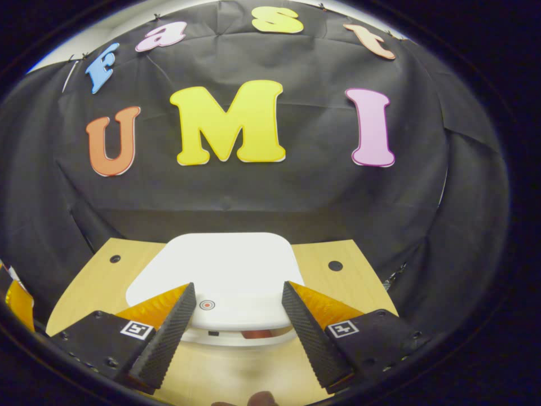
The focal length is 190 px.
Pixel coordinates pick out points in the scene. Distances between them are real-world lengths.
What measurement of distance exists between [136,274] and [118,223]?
1.017 feet

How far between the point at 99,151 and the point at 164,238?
1.681ft

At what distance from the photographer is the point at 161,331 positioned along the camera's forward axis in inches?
2.20

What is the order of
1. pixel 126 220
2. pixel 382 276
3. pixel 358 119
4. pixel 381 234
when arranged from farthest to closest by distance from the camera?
pixel 382 276
pixel 381 234
pixel 126 220
pixel 358 119

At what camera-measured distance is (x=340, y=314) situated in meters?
0.09

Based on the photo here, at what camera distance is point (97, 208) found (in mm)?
527

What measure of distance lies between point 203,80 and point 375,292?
93.0 centimetres

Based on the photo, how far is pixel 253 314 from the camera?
135 millimetres

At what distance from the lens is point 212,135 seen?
1.559 ft

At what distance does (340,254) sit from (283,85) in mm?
682

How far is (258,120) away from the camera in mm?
468

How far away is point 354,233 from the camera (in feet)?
2.21

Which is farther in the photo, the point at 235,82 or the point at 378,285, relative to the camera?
the point at 378,285

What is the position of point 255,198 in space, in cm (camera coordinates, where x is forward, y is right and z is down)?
(56.4, -4.6, -1.7)

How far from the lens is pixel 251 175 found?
53.3cm

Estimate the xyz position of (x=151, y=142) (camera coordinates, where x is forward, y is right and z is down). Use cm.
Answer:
(46.6, -38.2, -23.6)

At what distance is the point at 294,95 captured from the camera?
1.440 ft

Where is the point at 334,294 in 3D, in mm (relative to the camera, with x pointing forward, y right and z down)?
(458, 209, 308)

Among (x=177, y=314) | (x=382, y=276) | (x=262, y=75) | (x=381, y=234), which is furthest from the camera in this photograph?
(x=382, y=276)

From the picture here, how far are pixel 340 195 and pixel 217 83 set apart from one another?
0.56 meters

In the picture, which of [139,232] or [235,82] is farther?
[139,232]

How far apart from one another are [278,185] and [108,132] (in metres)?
0.69

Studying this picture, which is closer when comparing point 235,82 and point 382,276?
point 235,82
